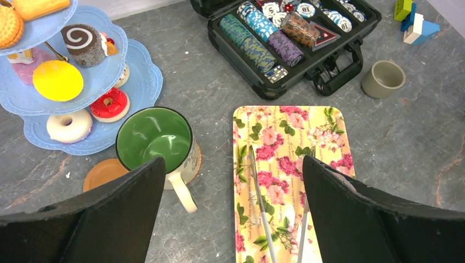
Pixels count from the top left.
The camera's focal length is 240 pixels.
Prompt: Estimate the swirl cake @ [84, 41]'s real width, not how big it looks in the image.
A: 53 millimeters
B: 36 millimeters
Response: A: 53 millimeters

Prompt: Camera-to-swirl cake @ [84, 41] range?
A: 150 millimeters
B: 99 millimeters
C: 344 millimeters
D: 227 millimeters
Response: C: 344 millimeters

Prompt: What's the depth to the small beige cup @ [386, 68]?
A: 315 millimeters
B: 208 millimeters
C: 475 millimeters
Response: C: 475 millimeters

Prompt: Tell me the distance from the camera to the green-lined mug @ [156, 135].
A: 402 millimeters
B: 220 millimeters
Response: A: 402 millimeters

